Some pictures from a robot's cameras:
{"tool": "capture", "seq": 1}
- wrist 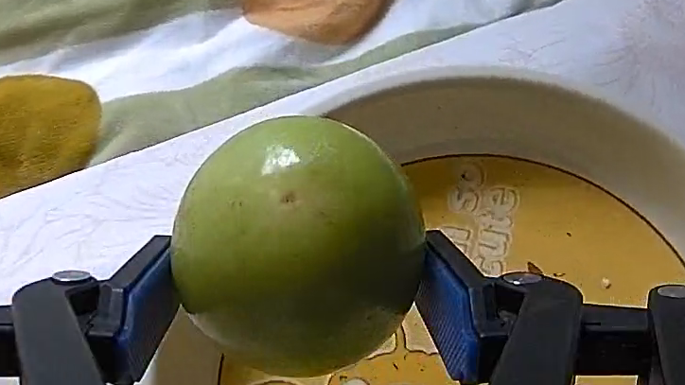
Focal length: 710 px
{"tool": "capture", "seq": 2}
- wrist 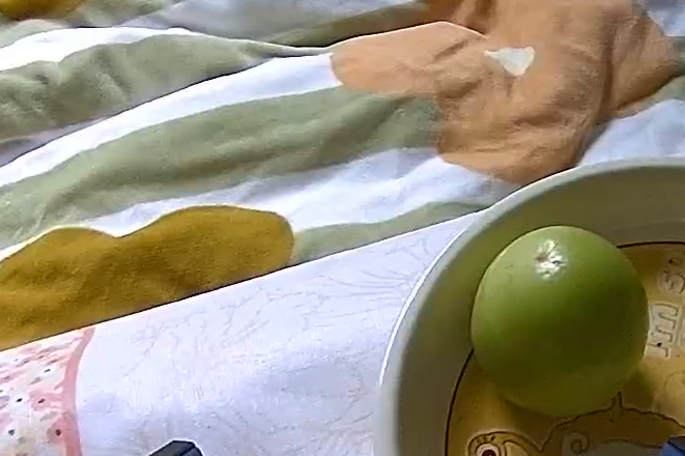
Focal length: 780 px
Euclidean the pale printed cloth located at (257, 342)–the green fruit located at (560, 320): 11cm.
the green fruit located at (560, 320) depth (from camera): 21cm.
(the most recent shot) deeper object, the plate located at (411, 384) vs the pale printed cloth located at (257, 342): The pale printed cloth.
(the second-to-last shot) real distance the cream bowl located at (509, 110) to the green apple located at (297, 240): 13cm.
